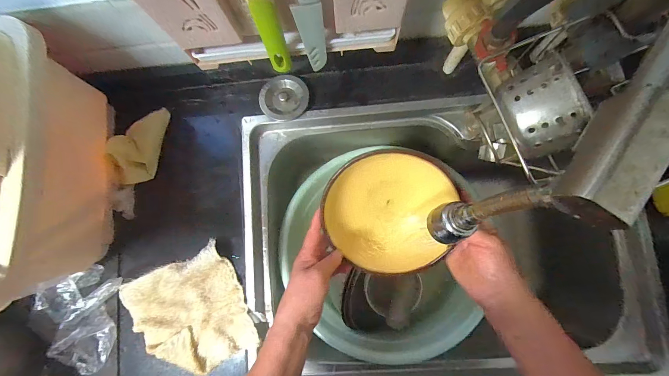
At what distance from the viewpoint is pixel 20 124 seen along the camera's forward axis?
12.76 inches

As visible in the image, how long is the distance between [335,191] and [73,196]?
1.192ft

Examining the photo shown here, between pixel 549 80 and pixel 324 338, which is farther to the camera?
pixel 324 338

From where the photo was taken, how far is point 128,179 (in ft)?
1.533

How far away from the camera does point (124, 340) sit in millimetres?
454

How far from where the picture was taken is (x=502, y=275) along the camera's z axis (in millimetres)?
305

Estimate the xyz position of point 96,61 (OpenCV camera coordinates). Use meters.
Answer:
(-0.351, -0.186, 0.414)

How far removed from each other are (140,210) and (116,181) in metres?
0.061

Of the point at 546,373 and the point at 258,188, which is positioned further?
the point at 258,188

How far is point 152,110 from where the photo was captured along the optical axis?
0.475 m

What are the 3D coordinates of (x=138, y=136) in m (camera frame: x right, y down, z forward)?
(-0.327, -0.087, 0.469)

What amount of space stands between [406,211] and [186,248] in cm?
39.6

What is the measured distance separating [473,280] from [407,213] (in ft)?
0.429

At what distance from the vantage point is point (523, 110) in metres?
0.197

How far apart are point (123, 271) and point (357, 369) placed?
1.341ft

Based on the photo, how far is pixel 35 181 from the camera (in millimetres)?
327

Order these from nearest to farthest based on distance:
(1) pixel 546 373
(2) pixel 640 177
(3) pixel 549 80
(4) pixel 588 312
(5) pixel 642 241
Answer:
1. (2) pixel 640 177
2. (3) pixel 549 80
3. (1) pixel 546 373
4. (5) pixel 642 241
5. (4) pixel 588 312

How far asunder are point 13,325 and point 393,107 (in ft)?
2.152

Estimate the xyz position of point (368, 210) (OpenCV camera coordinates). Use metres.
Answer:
(0.053, 0.034, 0.429)

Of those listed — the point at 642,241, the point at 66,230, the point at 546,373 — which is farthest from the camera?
the point at 642,241

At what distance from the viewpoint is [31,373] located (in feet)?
1.455

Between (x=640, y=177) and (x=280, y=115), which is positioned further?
(x=280, y=115)

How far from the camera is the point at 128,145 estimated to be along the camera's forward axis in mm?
458
